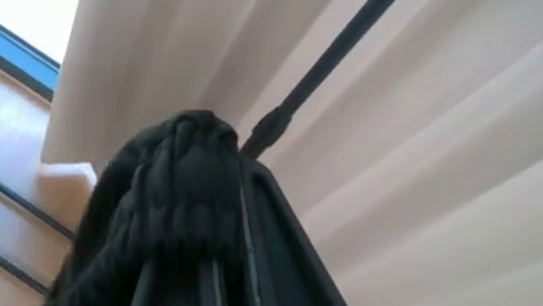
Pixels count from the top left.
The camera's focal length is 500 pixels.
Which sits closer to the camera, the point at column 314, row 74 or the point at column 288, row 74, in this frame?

the point at column 314, row 74

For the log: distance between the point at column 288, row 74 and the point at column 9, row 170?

~86.8 centimetres

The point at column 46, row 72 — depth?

~143.0 centimetres

